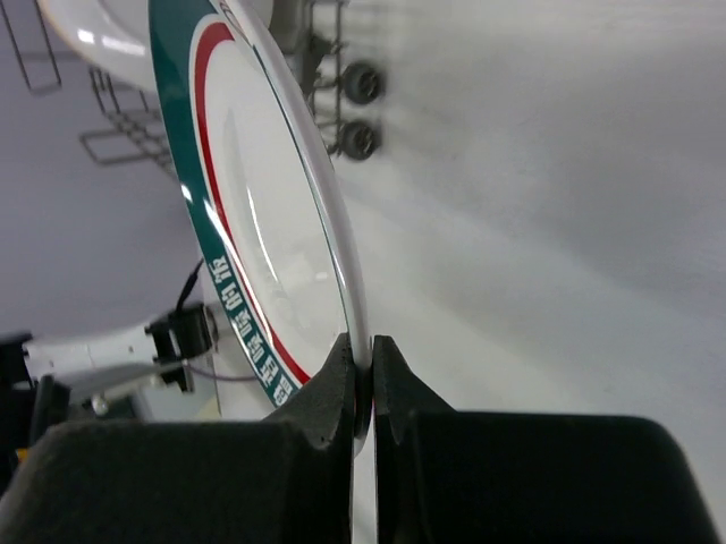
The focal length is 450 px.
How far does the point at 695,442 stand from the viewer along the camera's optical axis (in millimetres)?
242

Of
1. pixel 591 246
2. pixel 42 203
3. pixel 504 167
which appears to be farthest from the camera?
pixel 42 203

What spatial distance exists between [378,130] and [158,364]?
482mm

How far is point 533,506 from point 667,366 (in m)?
0.27

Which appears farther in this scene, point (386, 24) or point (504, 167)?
point (386, 24)

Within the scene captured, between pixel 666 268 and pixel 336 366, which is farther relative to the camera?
pixel 666 268

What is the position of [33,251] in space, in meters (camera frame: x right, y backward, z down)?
(-0.590, -0.776, -0.042)

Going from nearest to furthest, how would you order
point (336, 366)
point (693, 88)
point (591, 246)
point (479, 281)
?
point (336, 366) → point (693, 88) → point (591, 246) → point (479, 281)

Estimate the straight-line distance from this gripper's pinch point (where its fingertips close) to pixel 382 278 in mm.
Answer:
297

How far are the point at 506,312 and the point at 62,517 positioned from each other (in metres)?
0.32

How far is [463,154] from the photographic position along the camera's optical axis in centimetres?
32.3

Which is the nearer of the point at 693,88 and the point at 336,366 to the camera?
the point at 336,366

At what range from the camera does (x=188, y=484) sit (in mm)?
31

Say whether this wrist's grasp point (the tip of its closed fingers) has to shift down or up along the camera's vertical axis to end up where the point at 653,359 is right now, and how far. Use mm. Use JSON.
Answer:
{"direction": "down", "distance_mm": 25}

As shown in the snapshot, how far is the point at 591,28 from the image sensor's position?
0.764 ft

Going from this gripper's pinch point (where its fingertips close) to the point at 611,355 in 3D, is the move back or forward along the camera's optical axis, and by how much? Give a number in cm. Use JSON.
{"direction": "forward", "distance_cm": 12.1}

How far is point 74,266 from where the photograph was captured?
0.83 m

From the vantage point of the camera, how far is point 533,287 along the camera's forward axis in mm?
303

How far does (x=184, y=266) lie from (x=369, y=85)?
73.0 centimetres

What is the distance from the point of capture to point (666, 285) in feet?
0.77

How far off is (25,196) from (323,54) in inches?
26.55

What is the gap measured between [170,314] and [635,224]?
0.62 m

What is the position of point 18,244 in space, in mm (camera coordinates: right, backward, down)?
(-602, -759, -53)

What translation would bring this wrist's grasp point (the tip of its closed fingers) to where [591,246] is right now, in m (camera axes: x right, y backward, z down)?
(0.134, -0.115, -0.040)

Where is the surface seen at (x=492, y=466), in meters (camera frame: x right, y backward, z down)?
(0.009, -0.032, 0.014)

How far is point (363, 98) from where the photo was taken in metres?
0.37

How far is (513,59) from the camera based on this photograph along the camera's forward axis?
27.3 centimetres
